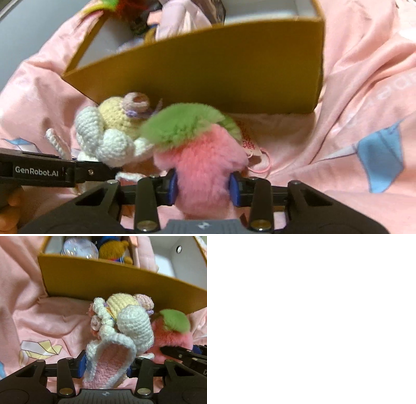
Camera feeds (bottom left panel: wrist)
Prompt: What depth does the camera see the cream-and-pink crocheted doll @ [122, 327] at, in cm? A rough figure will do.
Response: About 12cm

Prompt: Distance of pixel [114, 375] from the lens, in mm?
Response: About 110mm

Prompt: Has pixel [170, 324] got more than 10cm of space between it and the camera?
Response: Yes

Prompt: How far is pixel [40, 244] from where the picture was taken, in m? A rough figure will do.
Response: About 0.16m

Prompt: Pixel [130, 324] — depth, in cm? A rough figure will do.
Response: About 12cm

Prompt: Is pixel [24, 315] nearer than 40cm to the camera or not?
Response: Yes

